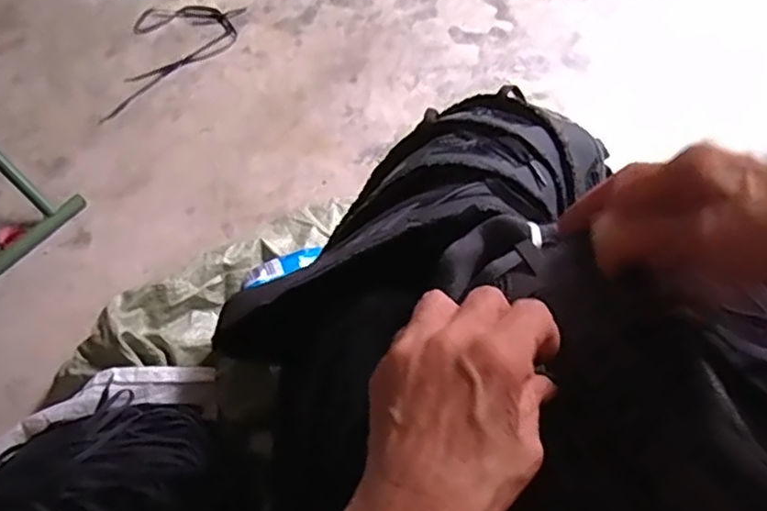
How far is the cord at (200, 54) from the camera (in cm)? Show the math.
Edge pixels: (99, 121), (236, 38)
Physical size ≈ 31.0 cm
Size in the image = √((236 - 99)² + (121 - 38)²) = 160 px
Focal length ≈ 640 px
Distance = focal length × physical size / size in the image = 640 × 31.0 / 160 = 124.0 cm
